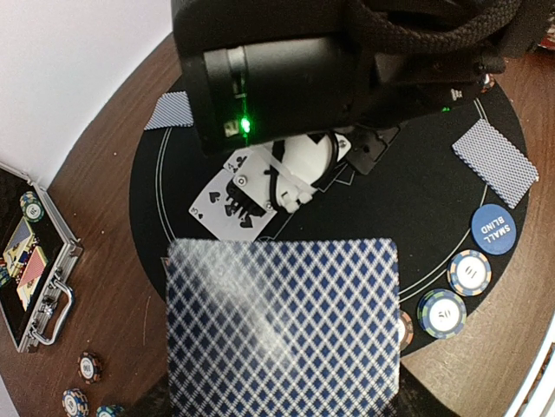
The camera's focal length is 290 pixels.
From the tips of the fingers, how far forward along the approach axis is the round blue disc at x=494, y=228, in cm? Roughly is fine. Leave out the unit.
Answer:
14
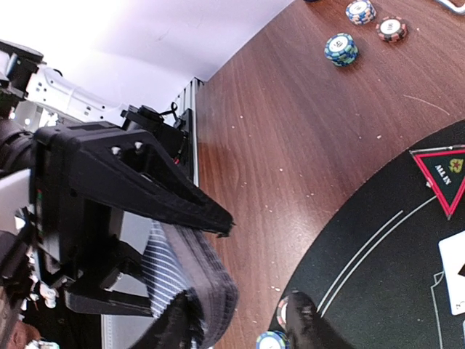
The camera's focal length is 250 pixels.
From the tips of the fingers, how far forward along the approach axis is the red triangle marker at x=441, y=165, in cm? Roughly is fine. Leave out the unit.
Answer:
9
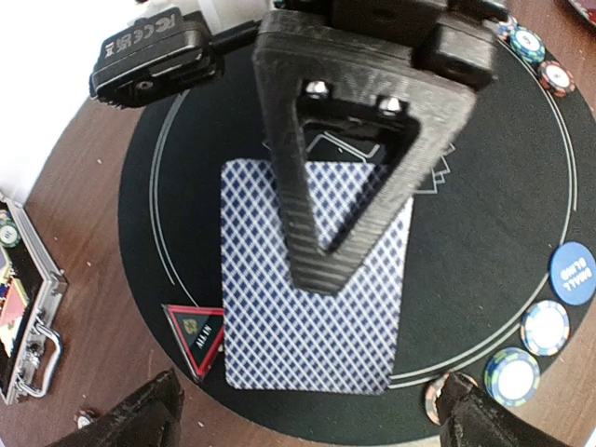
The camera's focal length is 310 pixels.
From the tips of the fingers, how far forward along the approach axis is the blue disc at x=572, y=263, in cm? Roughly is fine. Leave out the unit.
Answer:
9
